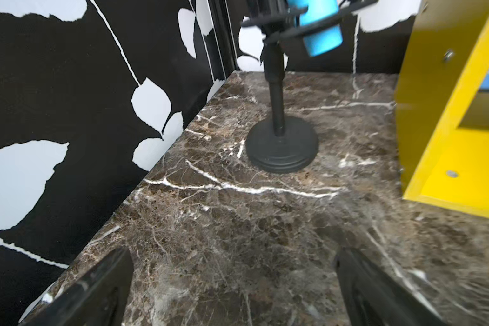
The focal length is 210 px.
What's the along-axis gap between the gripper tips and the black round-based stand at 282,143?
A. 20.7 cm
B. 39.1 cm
A. 20.7 cm
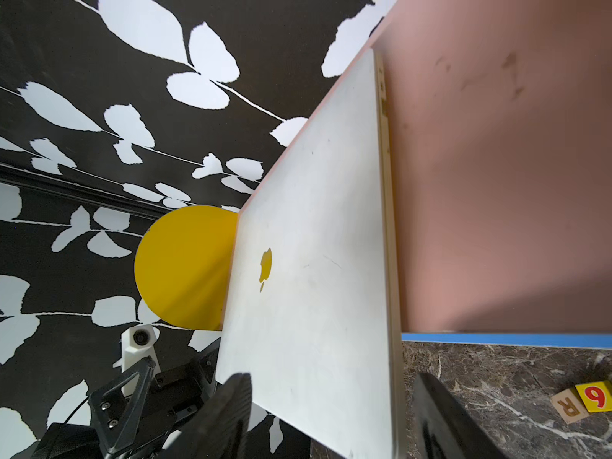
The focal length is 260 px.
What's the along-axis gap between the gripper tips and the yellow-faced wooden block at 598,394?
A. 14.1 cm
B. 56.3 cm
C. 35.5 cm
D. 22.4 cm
A. 14.1 cm
